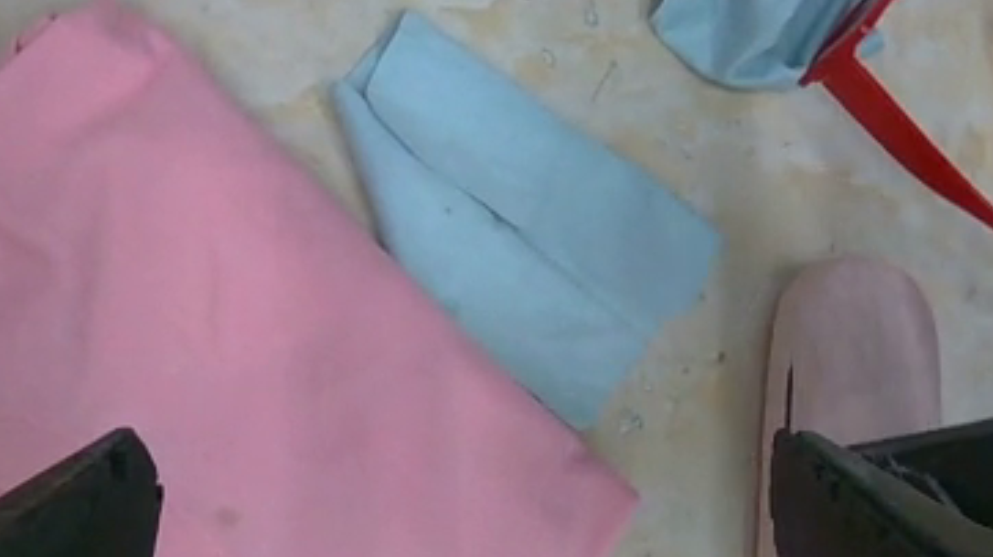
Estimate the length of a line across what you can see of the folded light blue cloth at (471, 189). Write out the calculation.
True span ≈ 13.7 cm
Endpoints: (337, 82), (654, 335)
Span in pixels = √((654 - 337)² + (335 - 82)²) = 406 px
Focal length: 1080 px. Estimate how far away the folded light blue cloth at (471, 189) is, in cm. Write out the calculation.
Depth = focal length · true span / span in pixels = 1080 · 13.7 / 406 = 36.4 cm
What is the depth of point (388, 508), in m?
0.31
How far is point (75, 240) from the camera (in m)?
0.29
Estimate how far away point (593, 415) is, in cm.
36.0
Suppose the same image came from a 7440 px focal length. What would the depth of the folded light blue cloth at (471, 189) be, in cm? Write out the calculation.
Depth = focal length · true span / span in pixels = 7440 · 13.7 / 406 = 251.1 cm
